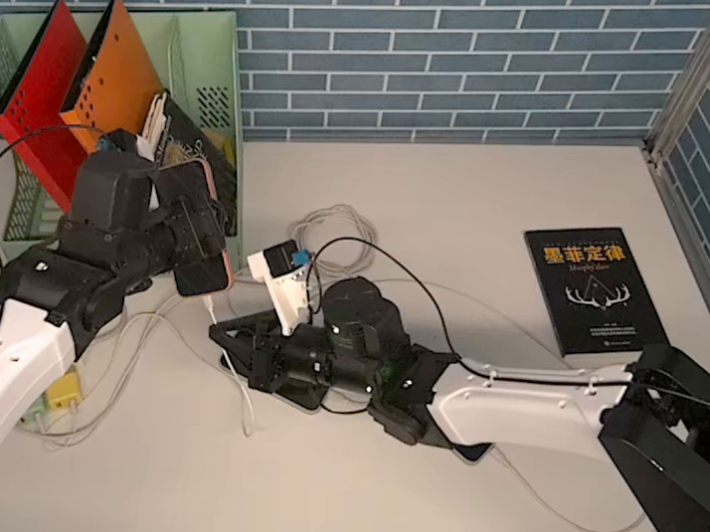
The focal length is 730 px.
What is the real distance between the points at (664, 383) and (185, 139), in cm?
67.0
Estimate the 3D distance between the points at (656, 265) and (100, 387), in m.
0.816
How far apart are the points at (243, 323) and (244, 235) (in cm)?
34.2
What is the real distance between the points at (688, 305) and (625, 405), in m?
0.634
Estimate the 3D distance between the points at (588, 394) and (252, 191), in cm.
70.4
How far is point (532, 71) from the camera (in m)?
1.157
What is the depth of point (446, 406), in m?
0.630
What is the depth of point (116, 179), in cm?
58.0
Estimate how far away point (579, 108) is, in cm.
121.8
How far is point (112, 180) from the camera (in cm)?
57.8
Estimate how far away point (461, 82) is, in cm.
117.9
